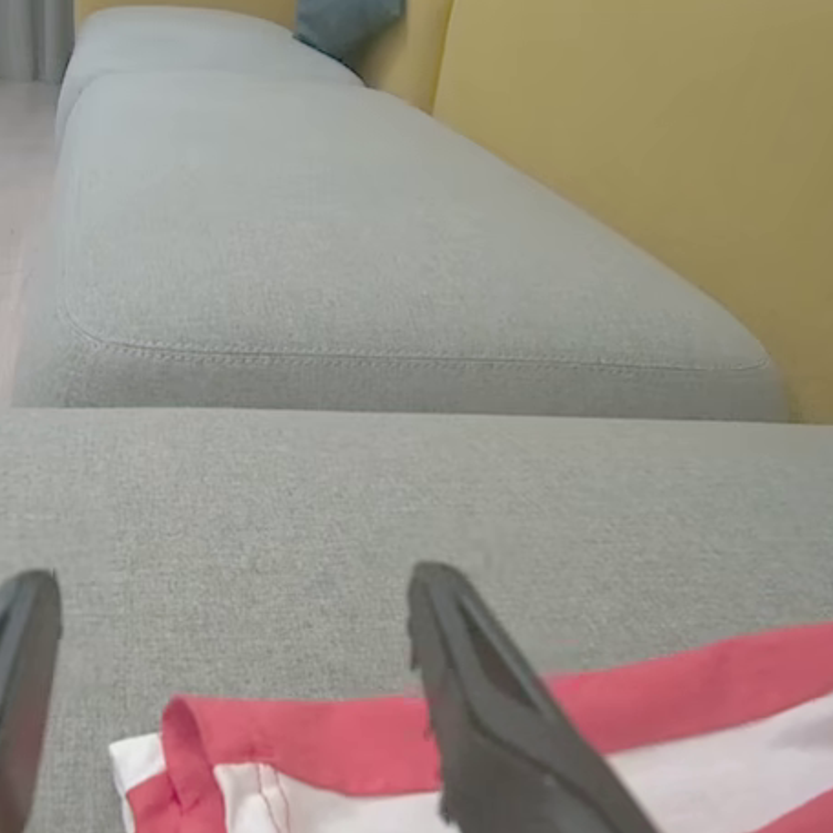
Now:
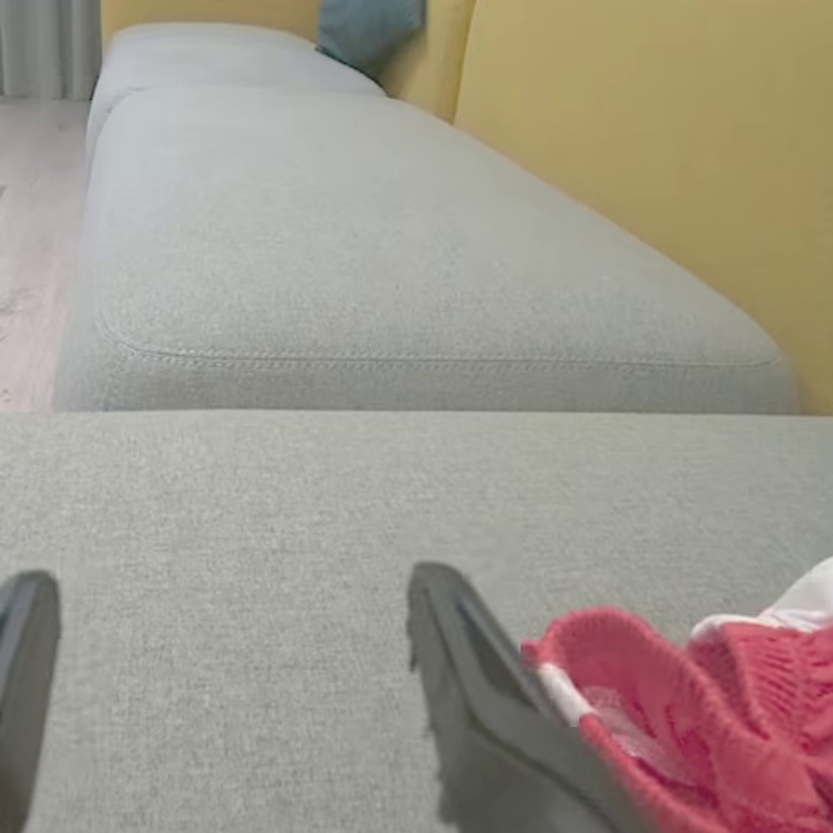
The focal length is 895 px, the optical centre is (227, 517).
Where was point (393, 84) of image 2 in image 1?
[371, 74]
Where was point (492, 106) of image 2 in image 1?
[472, 97]
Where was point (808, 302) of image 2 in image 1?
[796, 305]
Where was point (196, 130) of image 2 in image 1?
[168, 113]
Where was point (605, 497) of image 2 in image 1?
[602, 513]
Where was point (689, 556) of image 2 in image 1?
[695, 580]
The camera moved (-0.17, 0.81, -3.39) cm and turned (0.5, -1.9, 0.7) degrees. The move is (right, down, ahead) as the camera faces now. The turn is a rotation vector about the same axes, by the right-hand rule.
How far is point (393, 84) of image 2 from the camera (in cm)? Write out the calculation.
In image 1: (371, 74)
Lens distortion: small
With the camera's turn undone = (371, 74) rotated by (-0.5, 1.9, -0.7) degrees = (396, 79)
Parallax in y = 79 - 84 = -5 px, too small to triangulate
Depth by eye ~ 179.6 cm
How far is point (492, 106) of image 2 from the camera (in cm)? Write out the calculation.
In image 1: (472, 97)
Lens distortion: small
With the camera's turn undone = (472, 97) rotated by (-0.5, 1.9, -0.7) degrees = (498, 99)
Parallax in y = 99 - 106 = -7 px, too small to triangulate
Depth by eye ~ 136.1 cm
